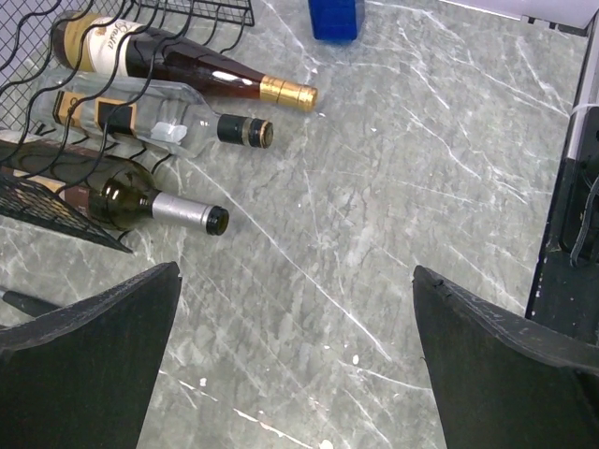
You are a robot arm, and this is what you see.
<question>Hey, if someone wanted to slide the bottle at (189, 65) so it lines up with the gripper, would they push it right or left in the photo?</question>
<answer>right</answer>
<question>Which direction should the gripper move sideways to give the gold cap at (284, 93) a wide berth?</question>
<answer>right</answer>
